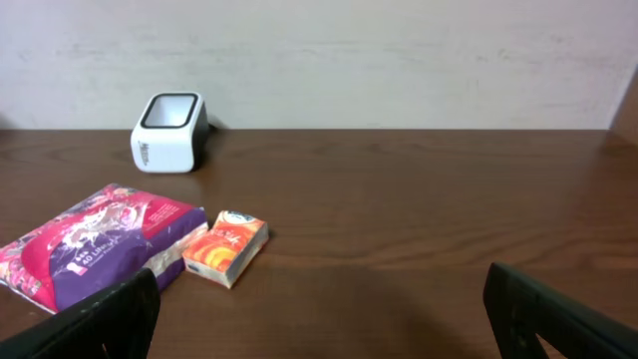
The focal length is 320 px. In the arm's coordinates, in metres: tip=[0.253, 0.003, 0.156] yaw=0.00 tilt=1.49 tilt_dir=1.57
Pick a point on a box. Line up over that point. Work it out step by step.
Box: pixel (220, 253)
Spot straight below the gripper: below the image
Gap right in the image: about -0.090 m
Gap up in the image: about 0.156 m
Image right, in the arm's axes = (cos(yaw), sin(yaw)) = (cos(0.00), sin(0.00)) = (1.000, 0.000)
Image up, in the arm's axes = (-sin(yaw), cos(yaw)) = (0.000, 1.000)
Move = gap right * image right + gap up * image up = -0.090 * (1.000, 0.000) + 0.156 * (0.000, 1.000) = (-0.090, 0.156) m
New position = tip + move = (0.253, 0.003) + (-0.090, 0.156) = (0.163, 0.159) m
Length of the move = sqrt((-0.090)^2 + 0.156^2) = 0.180 m
Lined up to begin with (within 0.02 m)? 0.180 >= 0.02, so no
